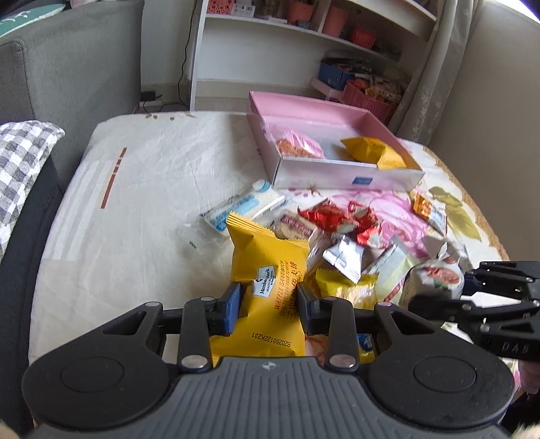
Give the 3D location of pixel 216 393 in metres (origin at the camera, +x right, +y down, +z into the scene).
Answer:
(-0.012, 0.037, 0.048)

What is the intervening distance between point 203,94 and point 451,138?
117.6cm

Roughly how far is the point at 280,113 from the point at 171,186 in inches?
9.96

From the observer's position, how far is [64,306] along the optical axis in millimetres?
156

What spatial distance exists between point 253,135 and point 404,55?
1.12 metres

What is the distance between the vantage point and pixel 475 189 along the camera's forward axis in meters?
0.76

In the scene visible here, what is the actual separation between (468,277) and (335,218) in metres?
0.14

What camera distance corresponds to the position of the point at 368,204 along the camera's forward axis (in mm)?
315

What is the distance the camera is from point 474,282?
0.15m

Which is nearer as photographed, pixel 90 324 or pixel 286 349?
pixel 286 349

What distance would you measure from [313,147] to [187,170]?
6.38 inches

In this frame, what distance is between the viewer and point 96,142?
0.942 feet

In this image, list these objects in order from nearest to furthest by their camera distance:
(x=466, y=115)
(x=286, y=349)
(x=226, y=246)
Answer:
(x=286, y=349), (x=226, y=246), (x=466, y=115)

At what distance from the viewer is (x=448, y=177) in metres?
0.46

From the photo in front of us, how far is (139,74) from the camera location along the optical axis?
2.656 ft

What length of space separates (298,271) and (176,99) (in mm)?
1131

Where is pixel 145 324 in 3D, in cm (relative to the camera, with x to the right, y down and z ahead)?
(-4.2, 3.2, 7.4)

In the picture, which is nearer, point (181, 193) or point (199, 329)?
point (199, 329)

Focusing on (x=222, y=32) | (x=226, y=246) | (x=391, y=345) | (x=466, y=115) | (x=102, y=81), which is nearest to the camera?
(x=391, y=345)

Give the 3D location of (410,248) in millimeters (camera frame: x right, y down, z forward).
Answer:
(182, 23, 284)

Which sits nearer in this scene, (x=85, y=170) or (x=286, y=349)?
(x=286, y=349)

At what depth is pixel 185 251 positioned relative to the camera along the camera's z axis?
0.22m

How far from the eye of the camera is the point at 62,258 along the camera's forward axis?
0.18 meters
